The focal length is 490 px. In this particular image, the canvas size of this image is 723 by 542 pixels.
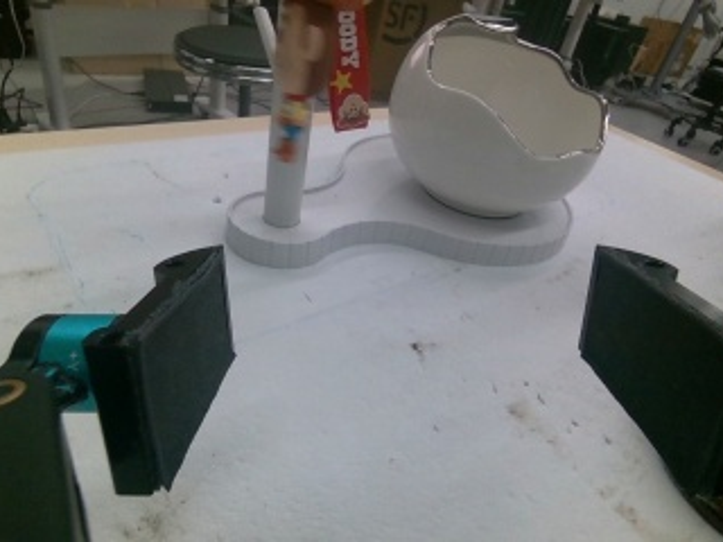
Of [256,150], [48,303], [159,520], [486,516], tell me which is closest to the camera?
[159,520]

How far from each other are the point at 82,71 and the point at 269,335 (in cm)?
238.1

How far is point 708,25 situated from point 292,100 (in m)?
4.55

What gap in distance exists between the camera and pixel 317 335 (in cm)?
22.2

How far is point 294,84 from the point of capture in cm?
19.1

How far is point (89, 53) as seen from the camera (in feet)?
5.01

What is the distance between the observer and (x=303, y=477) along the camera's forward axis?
16.6 centimetres

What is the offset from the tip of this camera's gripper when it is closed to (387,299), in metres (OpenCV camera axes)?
(0.003, 0.007, 0.139)

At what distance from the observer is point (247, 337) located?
0.700 feet

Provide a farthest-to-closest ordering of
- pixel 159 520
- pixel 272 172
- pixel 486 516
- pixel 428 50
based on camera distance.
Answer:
1. pixel 428 50
2. pixel 272 172
3. pixel 486 516
4. pixel 159 520

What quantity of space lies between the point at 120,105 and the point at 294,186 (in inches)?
79.77

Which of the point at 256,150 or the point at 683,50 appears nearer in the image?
the point at 256,150

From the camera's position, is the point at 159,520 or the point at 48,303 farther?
the point at 48,303

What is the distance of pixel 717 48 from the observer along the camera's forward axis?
141.15 inches

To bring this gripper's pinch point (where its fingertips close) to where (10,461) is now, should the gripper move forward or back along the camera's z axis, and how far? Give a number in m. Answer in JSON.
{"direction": "back", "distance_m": 0.062}

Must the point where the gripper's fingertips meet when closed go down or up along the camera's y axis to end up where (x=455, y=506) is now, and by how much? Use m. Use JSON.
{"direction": "down", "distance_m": 0.074}

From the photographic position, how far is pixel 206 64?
999mm

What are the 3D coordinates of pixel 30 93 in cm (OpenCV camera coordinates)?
(-121.6, -65.2, 179.2)

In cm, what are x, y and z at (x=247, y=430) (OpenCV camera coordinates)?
(-4.1, 5.7, 17.7)

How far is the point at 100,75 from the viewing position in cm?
214.2

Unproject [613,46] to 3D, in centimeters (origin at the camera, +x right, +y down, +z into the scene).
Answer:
(183.9, -164.4, 354.8)

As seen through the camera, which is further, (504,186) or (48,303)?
(504,186)

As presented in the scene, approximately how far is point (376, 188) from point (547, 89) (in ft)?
0.45

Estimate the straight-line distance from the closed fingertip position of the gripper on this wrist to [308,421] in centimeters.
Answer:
9.1

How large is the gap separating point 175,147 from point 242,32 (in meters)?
0.95

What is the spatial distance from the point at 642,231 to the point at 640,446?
231 mm

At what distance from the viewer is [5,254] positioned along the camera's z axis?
228 millimetres
